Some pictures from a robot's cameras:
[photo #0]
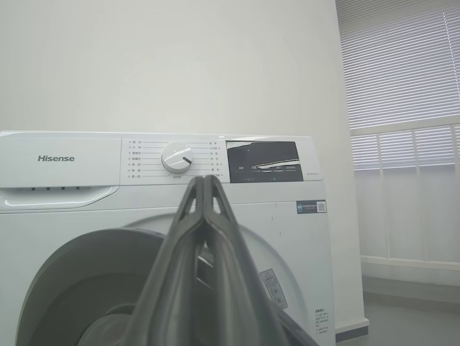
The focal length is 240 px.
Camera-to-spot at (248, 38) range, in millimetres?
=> Approximately 1120 mm
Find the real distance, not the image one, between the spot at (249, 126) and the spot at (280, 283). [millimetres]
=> Approximately 758 mm
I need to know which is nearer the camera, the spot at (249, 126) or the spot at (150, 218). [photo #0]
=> The spot at (150, 218)
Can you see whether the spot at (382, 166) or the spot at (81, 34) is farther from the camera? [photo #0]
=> The spot at (382, 166)
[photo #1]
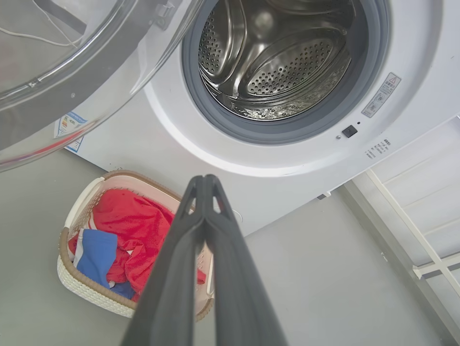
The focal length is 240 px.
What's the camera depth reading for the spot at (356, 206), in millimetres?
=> Approximately 1737 mm
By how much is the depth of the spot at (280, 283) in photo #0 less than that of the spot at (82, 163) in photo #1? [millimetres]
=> 121 mm
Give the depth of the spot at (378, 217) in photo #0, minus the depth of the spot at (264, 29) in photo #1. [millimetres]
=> 1189 mm
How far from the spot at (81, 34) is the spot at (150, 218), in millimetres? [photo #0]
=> Approximately 912 mm
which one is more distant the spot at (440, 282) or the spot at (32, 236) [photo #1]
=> The spot at (440, 282)
